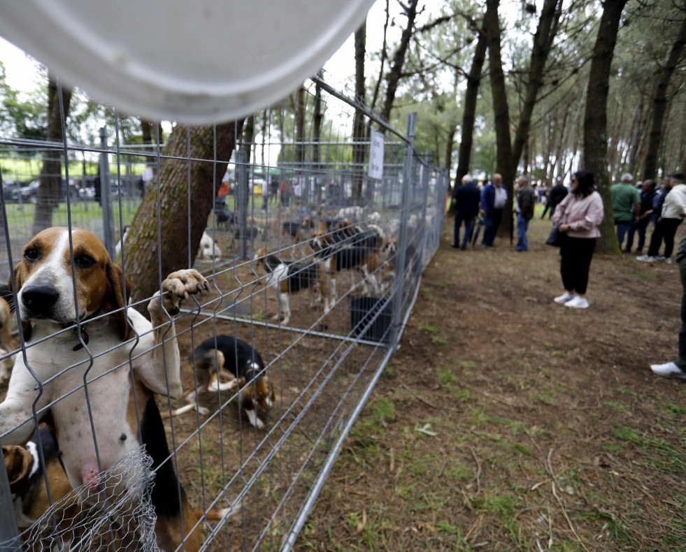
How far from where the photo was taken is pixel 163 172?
9.47 ft

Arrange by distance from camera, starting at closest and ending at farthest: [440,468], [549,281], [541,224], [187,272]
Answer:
[187,272] < [440,468] < [549,281] < [541,224]

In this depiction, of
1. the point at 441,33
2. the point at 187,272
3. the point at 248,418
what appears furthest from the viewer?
the point at 441,33

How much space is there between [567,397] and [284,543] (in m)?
2.96

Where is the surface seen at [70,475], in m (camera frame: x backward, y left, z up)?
(-1.48, 1.03, -0.75)

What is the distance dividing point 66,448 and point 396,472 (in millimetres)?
2090

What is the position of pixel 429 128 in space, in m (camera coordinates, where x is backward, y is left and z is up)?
(-29.19, -6.41, 10.97)

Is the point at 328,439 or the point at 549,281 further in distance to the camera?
the point at 549,281

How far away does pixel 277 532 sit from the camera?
7.19ft

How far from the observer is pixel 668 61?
10430 mm

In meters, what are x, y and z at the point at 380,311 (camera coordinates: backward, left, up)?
(-3.77, -0.36, -0.35)

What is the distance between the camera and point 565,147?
104ft

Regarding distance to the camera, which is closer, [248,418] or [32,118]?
[248,418]

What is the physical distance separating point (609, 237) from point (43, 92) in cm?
1339

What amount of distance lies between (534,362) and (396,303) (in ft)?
5.56

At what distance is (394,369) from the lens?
426cm

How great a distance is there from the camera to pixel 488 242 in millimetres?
11883

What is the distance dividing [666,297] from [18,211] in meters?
11.1

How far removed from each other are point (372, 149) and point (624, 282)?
24.4ft

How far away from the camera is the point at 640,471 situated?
280cm

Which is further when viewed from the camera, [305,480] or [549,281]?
[549,281]

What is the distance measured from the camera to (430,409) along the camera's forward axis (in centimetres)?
354

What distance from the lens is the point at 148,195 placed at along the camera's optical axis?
302 cm
